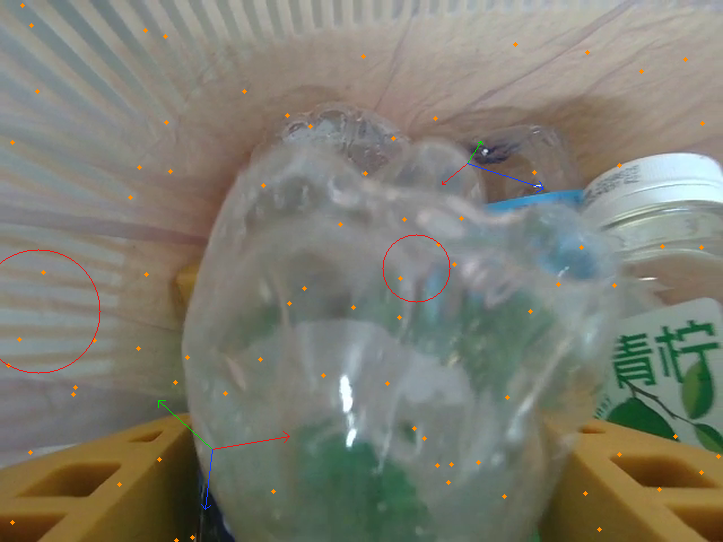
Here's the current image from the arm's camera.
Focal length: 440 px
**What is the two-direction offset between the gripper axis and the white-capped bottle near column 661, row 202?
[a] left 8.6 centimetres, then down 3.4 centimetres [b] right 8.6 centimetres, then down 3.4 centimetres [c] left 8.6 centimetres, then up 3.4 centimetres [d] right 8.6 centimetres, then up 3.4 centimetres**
d

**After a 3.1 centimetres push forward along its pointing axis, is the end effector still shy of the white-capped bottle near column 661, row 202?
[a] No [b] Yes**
b

